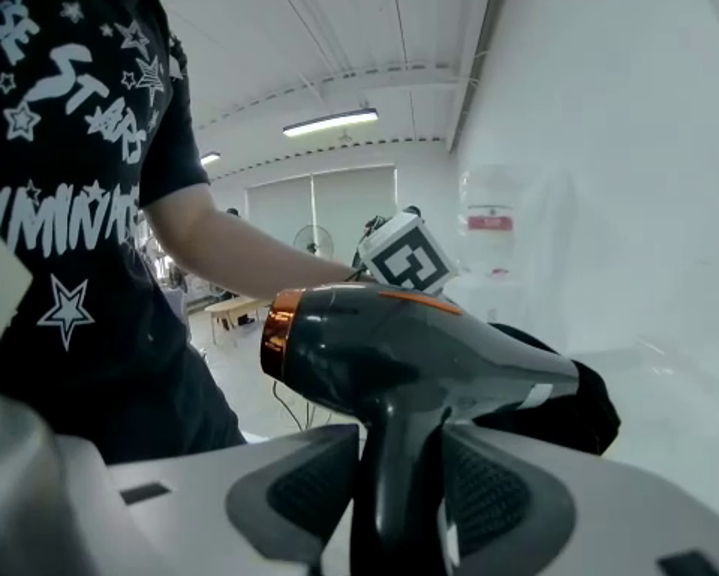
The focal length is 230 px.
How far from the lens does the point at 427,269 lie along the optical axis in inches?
7.35

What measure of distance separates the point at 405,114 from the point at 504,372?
377.9 cm

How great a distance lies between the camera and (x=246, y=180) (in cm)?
455.0

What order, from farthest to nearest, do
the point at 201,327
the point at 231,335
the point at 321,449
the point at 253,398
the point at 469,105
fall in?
the point at 201,327 → the point at 231,335 → the point at 469,105 → the point at 253,398 → the point at 321,449

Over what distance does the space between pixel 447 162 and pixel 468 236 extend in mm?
3498

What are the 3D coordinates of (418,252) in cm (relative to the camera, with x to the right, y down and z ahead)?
(4.9, -3.0, 18.6)

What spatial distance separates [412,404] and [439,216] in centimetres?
410.0

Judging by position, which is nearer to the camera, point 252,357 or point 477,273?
point 477,273

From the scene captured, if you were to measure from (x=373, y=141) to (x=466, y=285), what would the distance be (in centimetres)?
389.3

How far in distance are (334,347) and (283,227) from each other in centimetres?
486.4

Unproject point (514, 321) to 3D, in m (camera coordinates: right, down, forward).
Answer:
(0.687, 0.141, 0.850)

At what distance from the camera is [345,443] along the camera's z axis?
8.4 cm

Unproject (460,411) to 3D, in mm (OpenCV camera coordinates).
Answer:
(48, 60, 92)

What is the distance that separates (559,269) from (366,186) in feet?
12.706

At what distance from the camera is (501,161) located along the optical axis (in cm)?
133.9

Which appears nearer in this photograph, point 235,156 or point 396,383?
point 396,383

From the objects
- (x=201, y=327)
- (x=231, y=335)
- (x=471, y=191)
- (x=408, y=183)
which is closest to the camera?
(x=471, y=191)

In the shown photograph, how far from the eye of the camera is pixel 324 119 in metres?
2.451

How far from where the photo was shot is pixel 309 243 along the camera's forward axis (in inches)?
171.96

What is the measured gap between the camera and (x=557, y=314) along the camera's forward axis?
67.5 cm

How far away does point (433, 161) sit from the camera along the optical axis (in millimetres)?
3633

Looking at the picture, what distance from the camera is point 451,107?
2.443m

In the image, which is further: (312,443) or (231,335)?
(231,335)
